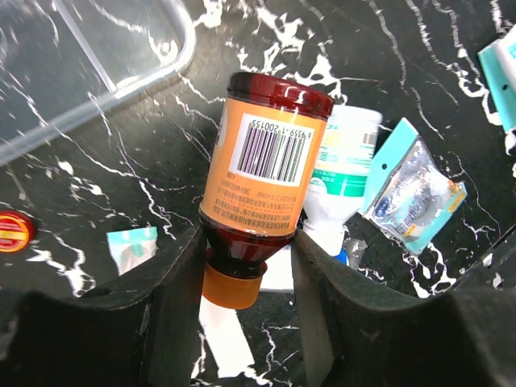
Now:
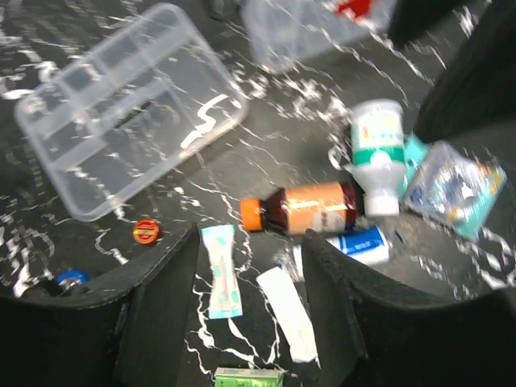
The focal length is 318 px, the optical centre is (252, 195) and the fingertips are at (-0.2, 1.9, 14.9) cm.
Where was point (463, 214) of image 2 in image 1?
[418, 231]
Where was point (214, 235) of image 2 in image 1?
[125, 241]
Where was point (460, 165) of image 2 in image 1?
[432, 177]
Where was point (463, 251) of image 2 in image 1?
[406, 264]
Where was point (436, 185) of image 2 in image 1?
[403, 198]
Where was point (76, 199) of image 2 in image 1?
out of view
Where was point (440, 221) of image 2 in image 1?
[395, 236]
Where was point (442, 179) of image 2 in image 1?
[411, 191]
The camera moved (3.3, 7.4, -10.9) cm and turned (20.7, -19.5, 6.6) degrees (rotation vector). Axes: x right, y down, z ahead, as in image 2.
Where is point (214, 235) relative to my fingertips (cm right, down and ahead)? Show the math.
In image 1: (125, 241)
Lens distortion: small
Corrected for the turn = (125, 241) rotated by (-20.7, 19.5, -6.6) degrees = (245, 372)
Parallax in y = 372 - 235 = 137 px
Pixels from centre = 372 - 195 = 177 px
Depth = (focal length * move down - pixels from centre * move ahead) / parallax = (318 * 7.4 - 177 * (-10.9)) / 137 = (2353.2 - (-1929.3)) / 137 = 4282.5 / 137 = 31.3 cm
Right of the camera = (x - centre x) * depth / focal length = (214 - 252) * 31.3 / 318 = -3.7 cm
Down from the camera = (y - centre y) * depth / focal length = (235 - 195) * 31.3 / 318 = 3.9 cm
Offset = (right, down, depth) - fingertips = (-3.7, 3.9, 31.3) - (-0.2, 1.9, 14.9) = (-3.5, 2.0, 16.4) cm
Is that point where the fingertips would close? no
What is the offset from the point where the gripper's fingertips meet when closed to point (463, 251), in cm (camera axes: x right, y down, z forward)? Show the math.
In image 1: (406, 264)
Lens distortion: small
Corrected for the turn = (406, 264) rotated by (-20.7, 19.5, -6.6) degrees = (647, 412)
Parallax in x = 647 - 463 = 184 px
Pixels from centre = 647 - 252 = 395 px
Depth = (focal length * move right - pixels from centre * move ahead) / parallax = (318 * 3.3 - 395 * (-10.9)) / 184 = (1049.4 - (-4305.5)) / 184 = 5354.9 / 184 = 29.1 cm
Right of the camera: about 19.7 cm
Down from the camera: about 5.2 cm
Offset = (right, down, depth) - fingertips = (19.7, 5.2, 29.1) - (-0.2, 1.9, 14.9) = (19.9, 3.3, 14.2) cm
Is that point where the fingertips would close? no
